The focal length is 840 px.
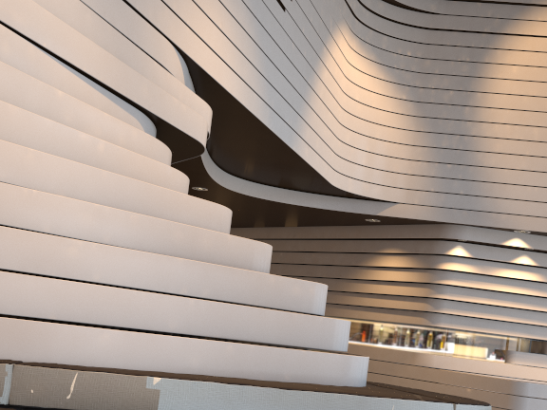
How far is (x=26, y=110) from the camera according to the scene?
12.0 ft

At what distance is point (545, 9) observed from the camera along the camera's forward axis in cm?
1071

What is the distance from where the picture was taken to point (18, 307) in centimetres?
328

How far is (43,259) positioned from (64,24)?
4.33ft

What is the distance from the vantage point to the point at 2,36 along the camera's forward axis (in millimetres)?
3697

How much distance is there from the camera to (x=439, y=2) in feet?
35.4

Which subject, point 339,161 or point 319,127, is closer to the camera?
point 319,127

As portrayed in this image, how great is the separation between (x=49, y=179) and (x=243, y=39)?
333cm

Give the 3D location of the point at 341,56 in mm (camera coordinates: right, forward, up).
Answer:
(742, 9710, 1635)

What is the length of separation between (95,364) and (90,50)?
1770mm

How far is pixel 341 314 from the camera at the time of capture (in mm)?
11968

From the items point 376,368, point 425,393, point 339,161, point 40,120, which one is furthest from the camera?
point 376,368

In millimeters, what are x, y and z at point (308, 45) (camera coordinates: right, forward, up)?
(322, 8395, 1527)

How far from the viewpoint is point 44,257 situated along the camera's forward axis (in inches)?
134

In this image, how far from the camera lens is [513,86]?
10.6 meters

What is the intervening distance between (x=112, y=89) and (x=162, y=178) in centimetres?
57

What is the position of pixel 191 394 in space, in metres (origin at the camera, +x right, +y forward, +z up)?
(-0.34, 3.40, -0.78)

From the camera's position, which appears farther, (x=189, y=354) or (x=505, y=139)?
(x=505, y=139)

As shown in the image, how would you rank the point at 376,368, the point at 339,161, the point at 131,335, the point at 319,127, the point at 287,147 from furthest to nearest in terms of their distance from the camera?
the point at 376,368 > the point at 339,161 > the point at 319,127 > the point at 287,147 > the point at 131,335

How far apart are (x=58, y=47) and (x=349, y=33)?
6.32 metres

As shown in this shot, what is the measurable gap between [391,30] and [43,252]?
7955 millimetres

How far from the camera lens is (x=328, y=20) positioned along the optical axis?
9.04 m
